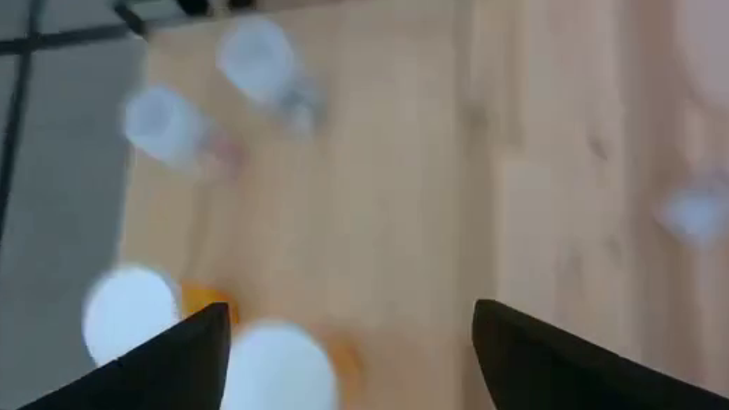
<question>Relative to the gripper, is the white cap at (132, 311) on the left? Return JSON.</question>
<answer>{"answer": true}</answer>
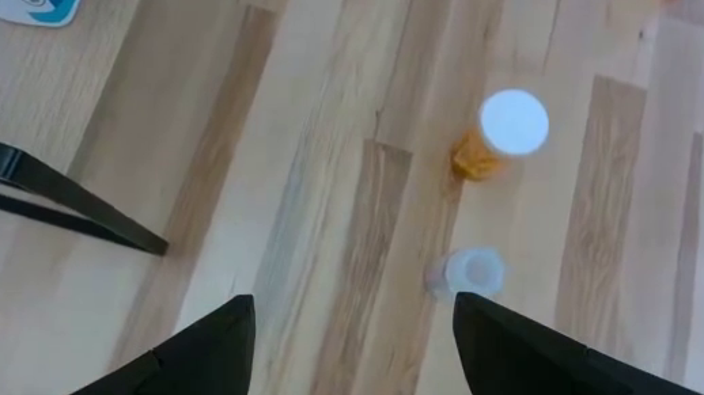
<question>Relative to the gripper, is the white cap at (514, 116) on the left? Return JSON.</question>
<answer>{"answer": false}</answer>
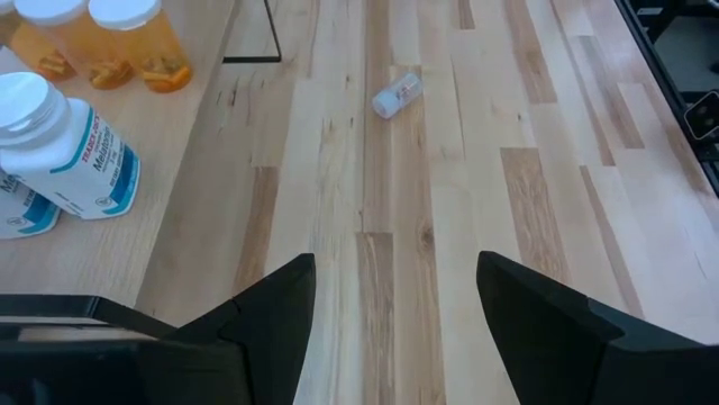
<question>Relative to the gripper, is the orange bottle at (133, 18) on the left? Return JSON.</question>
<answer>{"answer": true}</answer>
